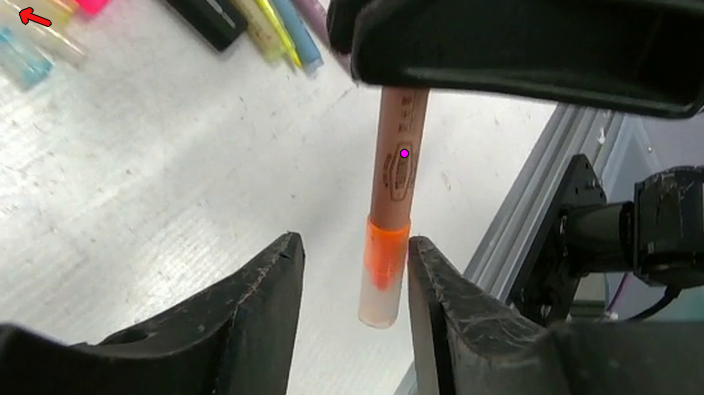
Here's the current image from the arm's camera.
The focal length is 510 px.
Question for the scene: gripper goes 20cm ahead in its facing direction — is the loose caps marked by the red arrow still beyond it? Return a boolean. false
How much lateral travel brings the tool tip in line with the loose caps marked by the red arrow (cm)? left: 13.5cm
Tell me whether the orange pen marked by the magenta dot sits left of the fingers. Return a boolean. false
